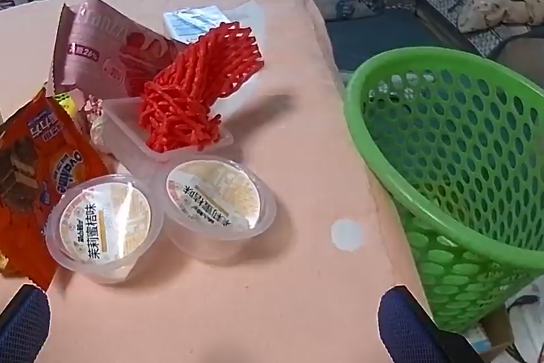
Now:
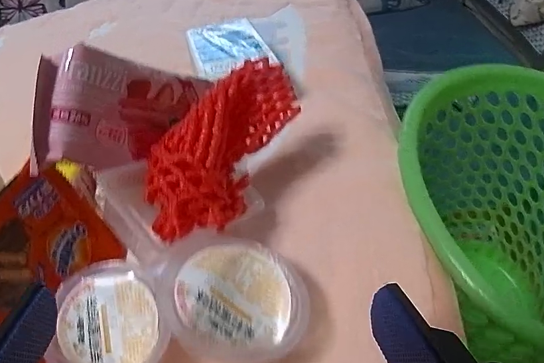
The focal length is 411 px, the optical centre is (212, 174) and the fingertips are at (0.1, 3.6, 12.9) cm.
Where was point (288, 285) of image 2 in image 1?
[256, 189]
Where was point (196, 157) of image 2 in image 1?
[183, 88]
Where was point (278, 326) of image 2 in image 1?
[249, 222]
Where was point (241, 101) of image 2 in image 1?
[217, 54]
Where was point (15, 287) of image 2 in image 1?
[27, 190]
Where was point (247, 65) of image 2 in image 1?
[222, 26]
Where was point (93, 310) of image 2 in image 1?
[92, 215]
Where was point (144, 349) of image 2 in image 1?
[137, 241]
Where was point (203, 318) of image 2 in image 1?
[190, 206]
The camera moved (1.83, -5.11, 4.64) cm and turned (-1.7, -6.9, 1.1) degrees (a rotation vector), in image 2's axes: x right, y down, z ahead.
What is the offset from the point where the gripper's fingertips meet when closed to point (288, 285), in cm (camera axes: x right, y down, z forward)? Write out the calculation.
Same point in image 1: (256, 189)
Lens distortion: small
Corrected for the turn = (256, 189) rotated by (1.7, 6.9, -1.1) degrees = (307, 176)
Parallax in y = 176 - 285 = -109 px
Pixels from centre = 176 - 174 = 2 px
Depth = (focal length * move down - pixels from centre * move ahead) / parallax = (411 * (-5.11) - 2 * 4.64) / (-109) = (-2100.21 - 9.28) / (-109) = -2109.49 / (-109) = 19.4 cm
Right of the camera: about 3.7 cm
Down from the camera: about 5.4 cm
From the fingertips = (right, down, depth) - fingertips = (3.7, 5.4, 19.4) - (0.1, 3.6, 12.9) = (3.6, 1.8, 6.5) cm
Is that point where the fingertips would close? no
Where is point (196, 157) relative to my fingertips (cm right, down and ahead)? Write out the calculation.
Same point in image 1: (183, 88)
Lens distortion: small
Corrected for the turn = (183, 88) rotated by (1.7, 6.9, -1.1) degrees = (231, 75)
Parallax in y = 75 - 157 = -82 px
Pixels from centre = 75 - 174 = -99 px
Depth = (focal length * move down - pixels from centre * move ahead) / parallax = (411 * (-5.11) - (-99) * 4.64) / (-82) = (-2100.21 - (-459.36)) / (-82) = -1640.85 / (-82) = 20.0 cm
Right of the camera = (x - centre x) * depth / focal length = (196 - 212) * 20.0 / 411 = -0.8 cm
Down from the camera = (y - centre y) * depth / focal length = (157 - 174) * 20.0 / 411 = -0.8 cm
From the fingertips = (right, down, depth) - fingertips = (-0.8, -0.8, 20.0) - (0.1, 3.6, 12.9) = (-0.9, -4.4, 7.1) cm
Is that point where the fingertips would close? no
